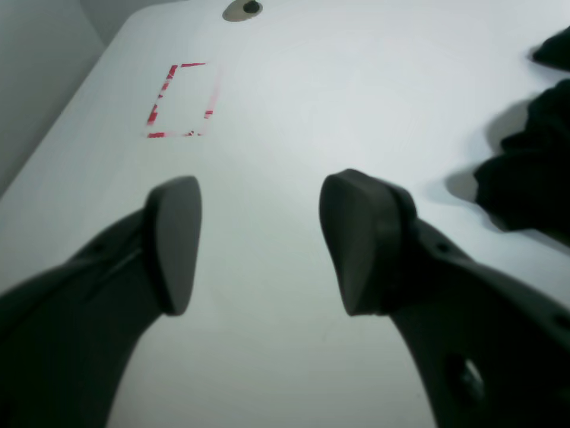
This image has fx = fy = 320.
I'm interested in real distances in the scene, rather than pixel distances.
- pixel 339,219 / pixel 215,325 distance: 17.7 cm
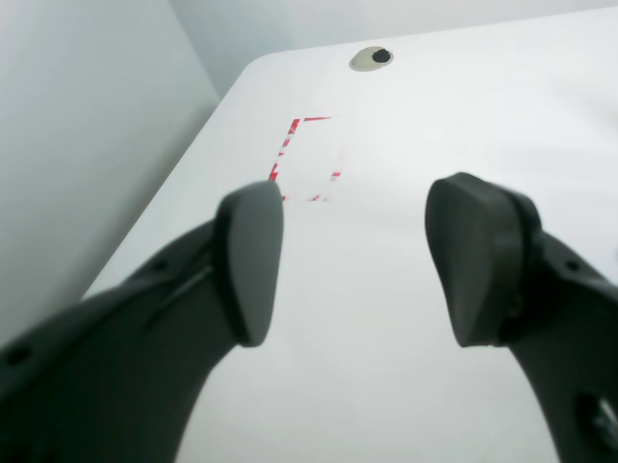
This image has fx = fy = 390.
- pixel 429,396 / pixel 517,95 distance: 36.1 cm
